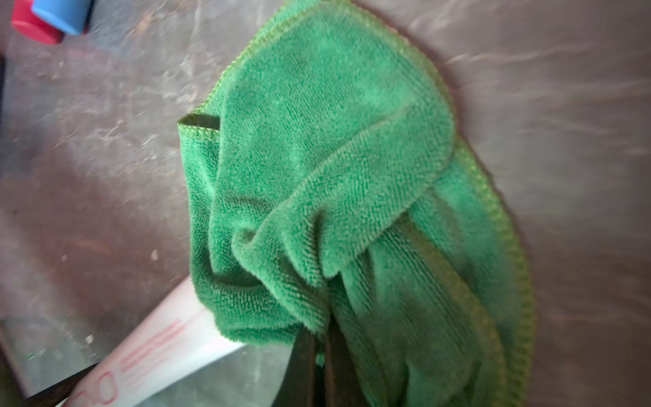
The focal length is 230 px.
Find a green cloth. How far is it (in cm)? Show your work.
Pixel: (317, 158)
Endpoints: (190, 220), (497, 195)
Size in pixels = sqrt((497 - 190)^2 + (220 - 195)^2) = 308 px
Real size ≈ 14.3 cm
Distance from the camera = focal length * real size / size in pixels = 230 * 14.3 / 308 = 10.7 cm
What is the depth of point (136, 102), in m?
0.174
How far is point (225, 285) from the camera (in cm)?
10.9
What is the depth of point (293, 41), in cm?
10.2
